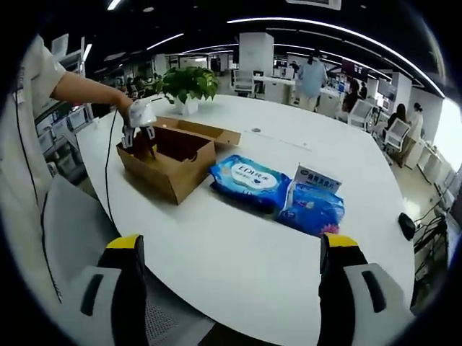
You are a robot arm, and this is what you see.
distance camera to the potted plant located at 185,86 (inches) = 26.7
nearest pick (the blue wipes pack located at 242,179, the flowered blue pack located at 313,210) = flowered blue pack
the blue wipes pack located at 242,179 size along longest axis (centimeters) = 17.6
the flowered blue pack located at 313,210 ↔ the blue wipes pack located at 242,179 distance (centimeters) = 16.1
